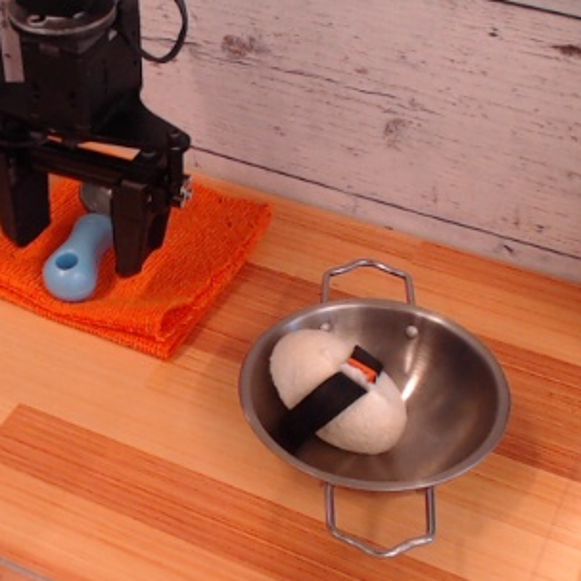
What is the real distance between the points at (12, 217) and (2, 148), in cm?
3.2
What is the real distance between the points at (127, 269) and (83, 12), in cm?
11.0
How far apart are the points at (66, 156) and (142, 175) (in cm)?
3.8
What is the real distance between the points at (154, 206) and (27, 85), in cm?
6.8
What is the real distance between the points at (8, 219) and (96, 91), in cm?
7.9
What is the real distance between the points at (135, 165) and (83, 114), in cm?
2.9
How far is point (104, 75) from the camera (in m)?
0.450
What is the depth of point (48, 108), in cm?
45.4
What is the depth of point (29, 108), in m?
0.458
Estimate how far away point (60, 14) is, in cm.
42.5
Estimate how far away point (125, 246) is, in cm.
47.8
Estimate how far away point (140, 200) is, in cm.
45.7
